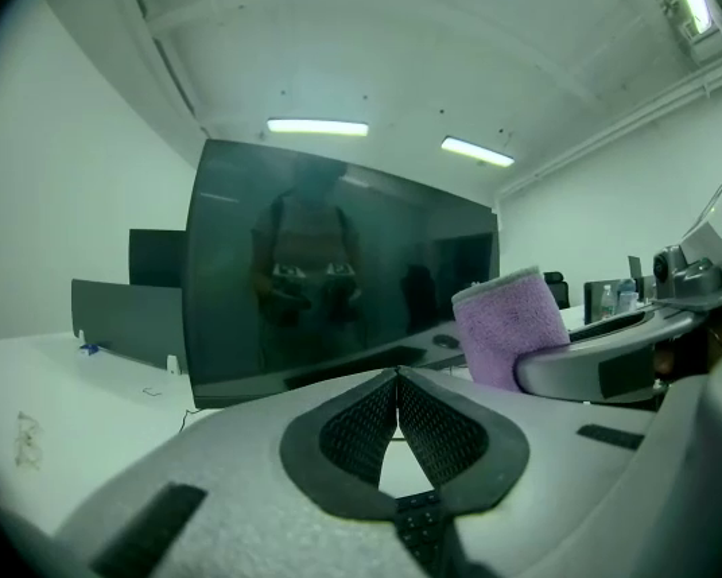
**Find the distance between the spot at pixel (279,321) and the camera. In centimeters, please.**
Its depth is about 26.9 centimeters.

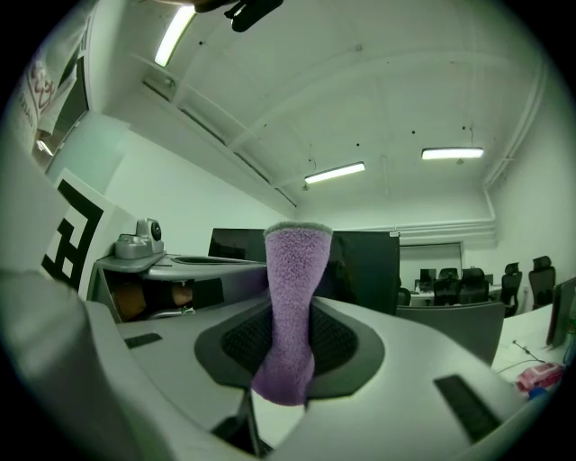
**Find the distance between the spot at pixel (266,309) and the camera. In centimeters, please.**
Its depth is about 8.1 centimeters.

